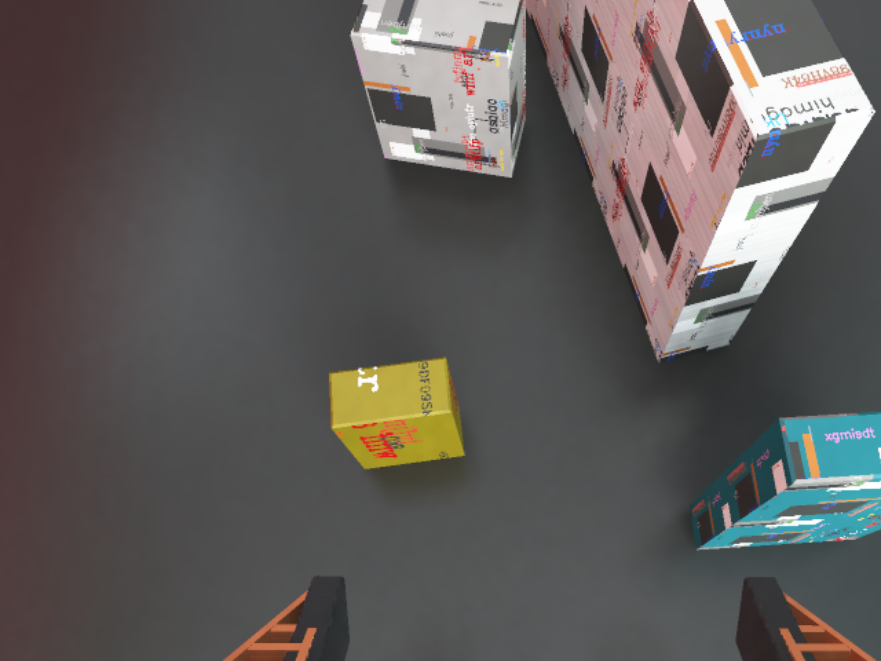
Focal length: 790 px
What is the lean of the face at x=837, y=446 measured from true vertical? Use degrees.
90
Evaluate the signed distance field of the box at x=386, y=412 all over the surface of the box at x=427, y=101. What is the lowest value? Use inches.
4.0
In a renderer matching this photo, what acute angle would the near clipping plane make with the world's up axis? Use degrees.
66
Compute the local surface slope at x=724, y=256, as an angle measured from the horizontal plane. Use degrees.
90
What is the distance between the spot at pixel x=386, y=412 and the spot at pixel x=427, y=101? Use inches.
4.9
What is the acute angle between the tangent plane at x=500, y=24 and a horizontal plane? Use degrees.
0
